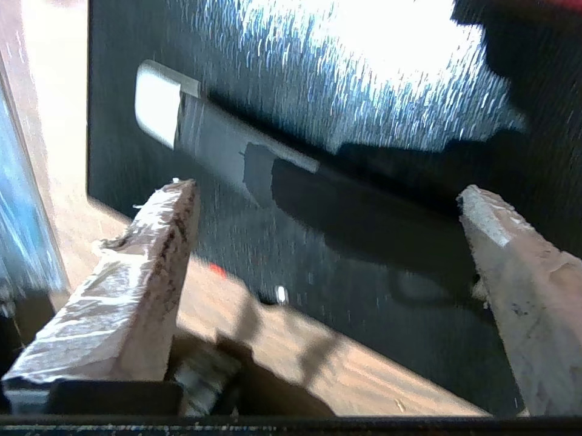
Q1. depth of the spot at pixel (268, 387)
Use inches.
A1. around 21 inches

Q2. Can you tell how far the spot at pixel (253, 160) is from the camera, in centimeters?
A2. around 17 centimeters

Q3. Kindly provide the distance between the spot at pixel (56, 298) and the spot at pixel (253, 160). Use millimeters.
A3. around 549 millimeters

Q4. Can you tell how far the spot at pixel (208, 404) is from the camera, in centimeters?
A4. around 44 centimeters

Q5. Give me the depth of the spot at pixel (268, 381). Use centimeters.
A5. around 52 centimeters

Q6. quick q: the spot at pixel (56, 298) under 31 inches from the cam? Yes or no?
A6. yes

